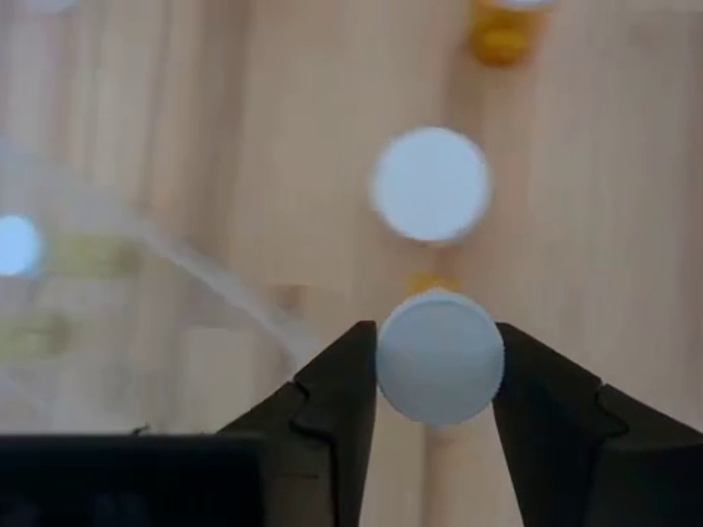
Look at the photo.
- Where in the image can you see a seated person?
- I don't see a seated person.
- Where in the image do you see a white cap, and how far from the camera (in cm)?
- (399, 384), 10.0 cm
